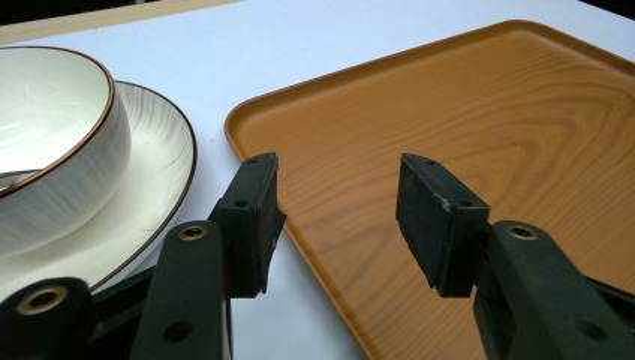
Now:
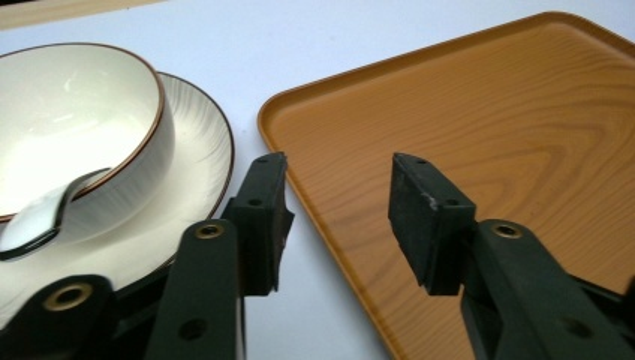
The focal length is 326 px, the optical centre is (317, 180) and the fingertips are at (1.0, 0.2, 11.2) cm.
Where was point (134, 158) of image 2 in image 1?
[74, 153]
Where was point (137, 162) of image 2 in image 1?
[78, 159]
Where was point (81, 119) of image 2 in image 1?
[30, 127]
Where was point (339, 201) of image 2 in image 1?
[311, 204]
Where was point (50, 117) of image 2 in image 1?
out of view
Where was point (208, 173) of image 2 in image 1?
[170, 181]
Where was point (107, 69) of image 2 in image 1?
[59, 74]
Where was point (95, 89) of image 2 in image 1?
[48, 95]
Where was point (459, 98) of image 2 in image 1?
[431, 99]
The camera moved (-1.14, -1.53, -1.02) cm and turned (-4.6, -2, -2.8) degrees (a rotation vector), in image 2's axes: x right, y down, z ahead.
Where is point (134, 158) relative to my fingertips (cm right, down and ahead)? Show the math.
Match in image 1: (74, 153)
Lens distortion: small
Corrected for the turn = (74, 153) rotated by (4.6, 2, 2.8) degrees = (91, 116)
Parallax in x = 91 − 134 = -43 px
Pixels from centre = 91 − 317 = -226 px
Depth = (focal length × move right − pixels from centre × move ahead) ÷ parallax = (326 × (-1.14) − (-226) × (-1.02)) ÷ (-43) = (-371.64 − 230.52) ÷ (-43) = -602.16 ÷ (-43) = 14.0 cm
Right of the camera = (x − centre x) × depth ÷ focal length = (134 − 317) × 14.0 ÷ 326 = -7.9 cm
Down from the camera = (y − centre y) × depth ÷ focal length = (158 − 180) × 14.0 ÷ 326 = -0.9 cm
Offset = (right, down, depth) − fingertips = (-7.9, -0.9, 14.0) − (1.0, 0.2, 11.2) = (-8.9, -1.1, 2.8) cm
Would the fingertips close on that exact spot? no
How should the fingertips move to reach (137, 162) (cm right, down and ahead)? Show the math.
Match in image 1: (78, 159)
Lens distortion: small
Corrected for the turn = (78, 159) rotated by (4.6, 2, 2.8) degrees = (95, 122)
Parallax in x = 95 − 137 = -42 px
Pixels from centre = 95 − 317 = -222 px
Depth = (focal length × move right − pixels from centre × move ahead) ÷ parallax = (326 × (-1.14) − (-222) × (-1.02)) ÷ (-42) = (-371.64 − 226.44) ÷ (-42) = -598.08 ÷ (-42) = 14.2 cm
Right of the camera = (x − centre x) × depth ÷ focal length = (137 − 317) × 14.2 ÷ 326 = -7.8 cm
Down from the camera = (y − centre y) × depth ÷ focal length = (162 − 180) × 14.2 ÷ 326 = -0.8 cm
Offset = (right, down, depth) − fingertips = (-7.8, -0.8, 14.2) − (1.0, 0.2, 11.2) = (-8.8, -1.0, 3.0) cm
Would the fingertips close on that exact spot? no
